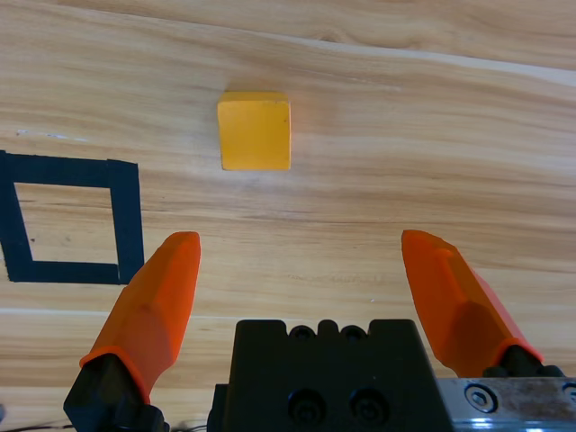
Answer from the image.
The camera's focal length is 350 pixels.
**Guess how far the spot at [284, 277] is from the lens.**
0.287 m

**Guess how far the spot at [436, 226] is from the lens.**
0.276 m

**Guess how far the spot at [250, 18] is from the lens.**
0.203 m

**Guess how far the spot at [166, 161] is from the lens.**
0.237 m

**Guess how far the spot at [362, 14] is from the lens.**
0.206 m

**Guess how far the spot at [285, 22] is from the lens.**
0.205 m

